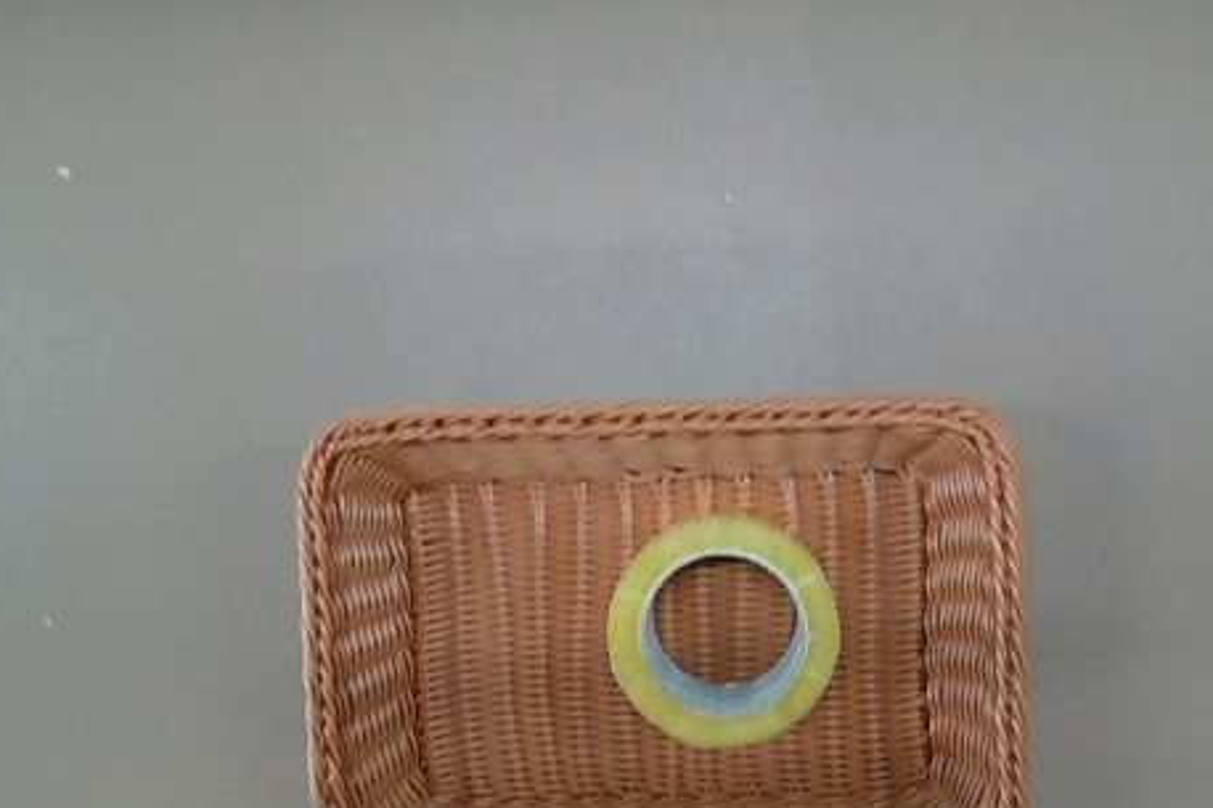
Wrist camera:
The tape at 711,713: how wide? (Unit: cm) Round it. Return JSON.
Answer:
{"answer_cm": 11}
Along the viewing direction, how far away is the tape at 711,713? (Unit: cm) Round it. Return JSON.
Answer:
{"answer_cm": 50}
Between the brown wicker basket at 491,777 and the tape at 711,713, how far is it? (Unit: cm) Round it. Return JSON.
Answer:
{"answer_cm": 14}
